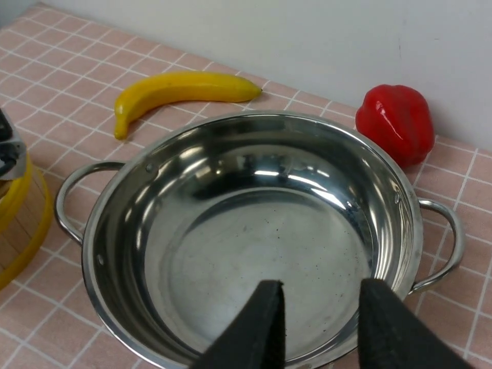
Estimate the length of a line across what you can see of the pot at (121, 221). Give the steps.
Actual size ≈ 27.3 cm
Edges: (95, 310), (409, 183)
Apparent size = √((409 − 95)² + (310 − 183)²) = 339 px
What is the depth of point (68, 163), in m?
0.557
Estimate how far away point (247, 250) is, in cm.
45.3
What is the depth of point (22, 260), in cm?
44.8
